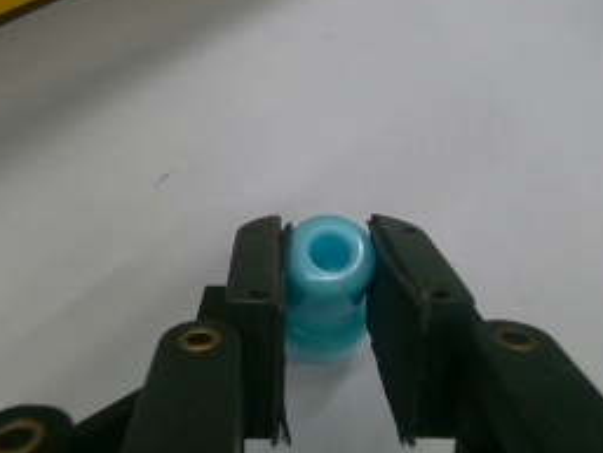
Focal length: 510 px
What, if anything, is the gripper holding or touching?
It is holding a shiny light-blue spool-shaped object with a round hole in its top.
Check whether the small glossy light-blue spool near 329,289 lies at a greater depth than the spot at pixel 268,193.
Nope
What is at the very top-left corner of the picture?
It is the edge of something yellow with a dark border.
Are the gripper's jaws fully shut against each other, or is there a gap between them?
There is a gap between the jaws, so the gripper is partly open.
